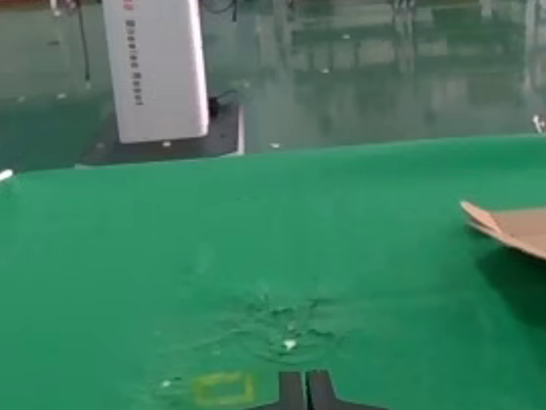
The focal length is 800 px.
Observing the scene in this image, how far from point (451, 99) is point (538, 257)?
3002 mm

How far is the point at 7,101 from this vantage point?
409.3 cm

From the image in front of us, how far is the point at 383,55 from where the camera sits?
166.91 inches

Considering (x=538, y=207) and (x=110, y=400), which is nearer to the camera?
(x=110, y=400)

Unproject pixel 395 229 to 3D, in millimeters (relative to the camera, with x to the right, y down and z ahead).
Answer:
(110, 20, 730)

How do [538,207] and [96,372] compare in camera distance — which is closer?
[96,372]

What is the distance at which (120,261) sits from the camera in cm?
70.5

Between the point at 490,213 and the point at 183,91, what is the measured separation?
2.273m

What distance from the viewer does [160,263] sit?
701 millimetres

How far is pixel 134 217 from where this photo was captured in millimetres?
785

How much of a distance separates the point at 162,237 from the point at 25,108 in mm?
3509

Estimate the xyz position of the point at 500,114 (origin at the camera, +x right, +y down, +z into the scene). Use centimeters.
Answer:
(93.4, -37.8, 327.3)

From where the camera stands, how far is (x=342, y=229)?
0.736 m

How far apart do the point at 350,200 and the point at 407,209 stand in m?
0.057

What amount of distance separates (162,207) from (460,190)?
11.69 inches

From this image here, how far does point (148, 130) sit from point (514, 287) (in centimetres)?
246.3

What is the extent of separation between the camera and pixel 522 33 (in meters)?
4.368

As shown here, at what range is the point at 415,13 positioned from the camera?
502.2 centimetres

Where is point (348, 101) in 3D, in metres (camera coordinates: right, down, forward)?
(0.342, -0.471, 3.583)

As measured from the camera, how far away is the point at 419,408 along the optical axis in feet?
1.650
